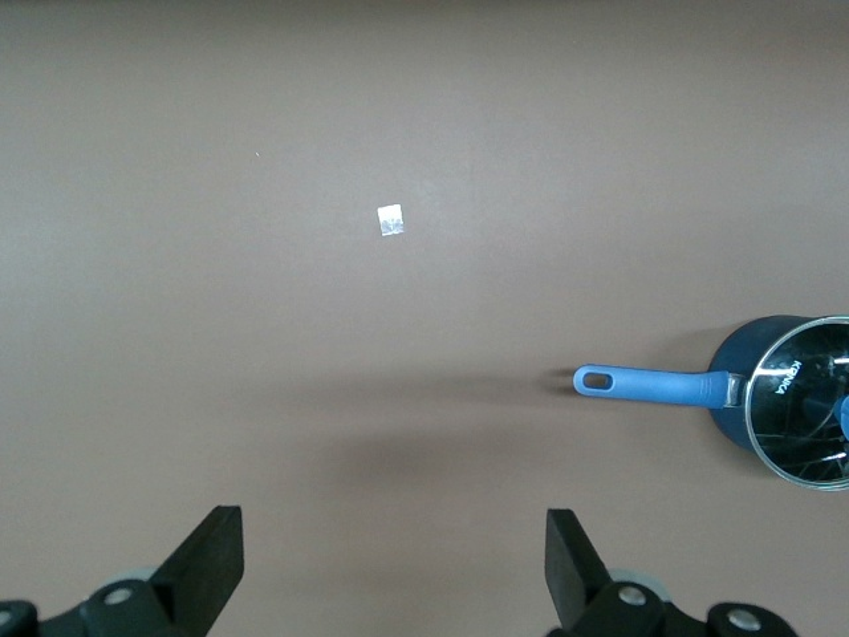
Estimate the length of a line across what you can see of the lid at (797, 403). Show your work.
Physical size: about 15.6 cm
Endpoints: (797, 328), (797, 482)
Apparent size = 482 - 328 = 154 px
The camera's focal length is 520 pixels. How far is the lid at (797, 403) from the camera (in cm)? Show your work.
Distance from the camera = focal length * physical size / apparent size = 520 * 15.6 / 154 = 52.7 cm
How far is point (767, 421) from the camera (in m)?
0.501
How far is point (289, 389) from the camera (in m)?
0.573
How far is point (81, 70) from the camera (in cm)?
53.8
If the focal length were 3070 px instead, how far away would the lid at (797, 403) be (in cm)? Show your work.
Distance from the camera = focal length * physical size / apparent size = 3070 * 15.6 / 154 = 311.0 cm
